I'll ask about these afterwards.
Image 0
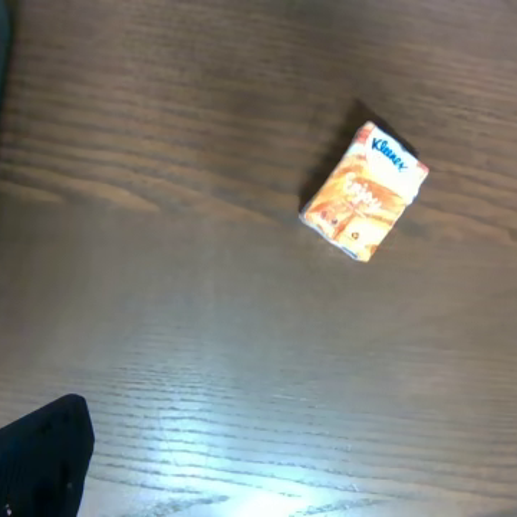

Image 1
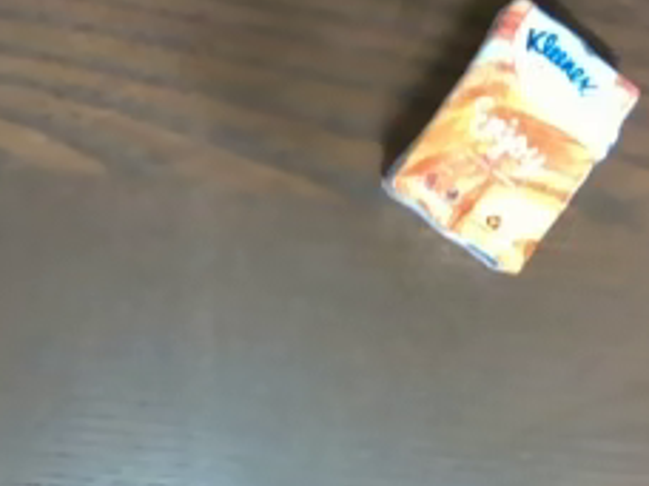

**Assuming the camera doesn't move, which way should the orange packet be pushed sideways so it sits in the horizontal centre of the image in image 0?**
left

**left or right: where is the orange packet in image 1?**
right

